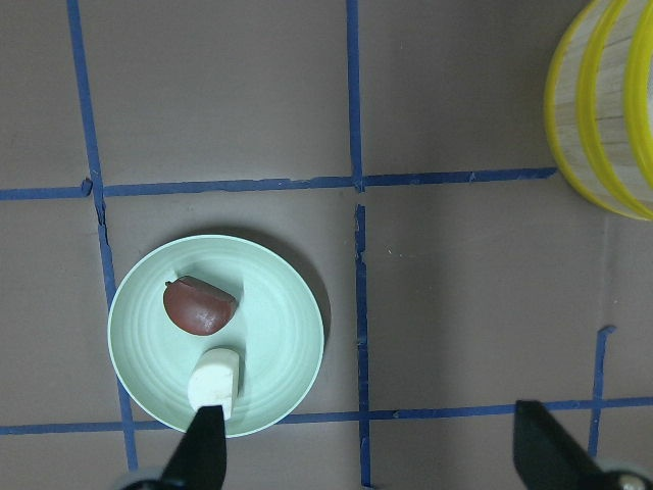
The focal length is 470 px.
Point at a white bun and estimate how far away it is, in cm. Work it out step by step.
Location: (214, 380)
Edges: (192, 374), (237, 388)
Size in the image = sqrt((237 - 192)^2 + (388 - 374)^2) = 47 px
Actual size ≈ 4.4 cm
Distance = focal length * actual size / size in the image = 470 * 4.4 / 47 = 44.0 cm
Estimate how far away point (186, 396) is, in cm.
47.4
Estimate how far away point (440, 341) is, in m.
0.47
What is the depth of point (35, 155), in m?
0.43
